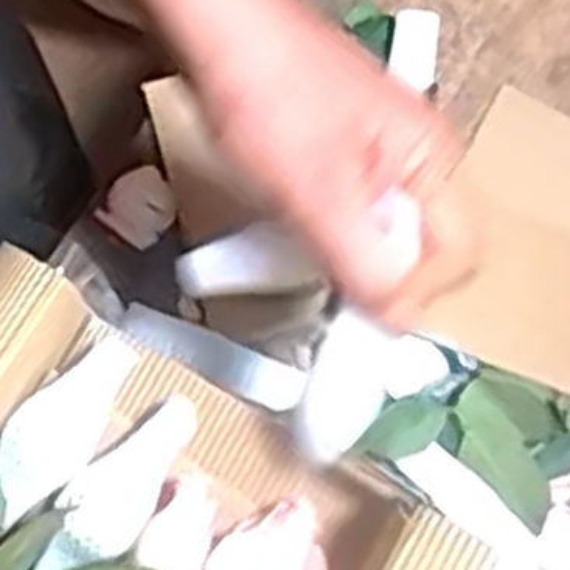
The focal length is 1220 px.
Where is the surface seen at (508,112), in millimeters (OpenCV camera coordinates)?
(113, -87, 617)

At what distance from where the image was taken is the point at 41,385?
464mm

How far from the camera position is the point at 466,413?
0.579 metres

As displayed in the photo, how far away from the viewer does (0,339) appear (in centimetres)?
42.3

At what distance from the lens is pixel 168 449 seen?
449 millimetres

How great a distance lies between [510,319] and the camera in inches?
22.96

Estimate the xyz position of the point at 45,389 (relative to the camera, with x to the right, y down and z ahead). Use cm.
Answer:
(-8.9, 3.9, 45.7)

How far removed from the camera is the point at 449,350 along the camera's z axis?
58.9 centimetres

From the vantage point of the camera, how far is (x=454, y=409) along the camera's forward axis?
22.82 inches

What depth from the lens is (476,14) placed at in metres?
0.624

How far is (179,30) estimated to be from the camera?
386 mm
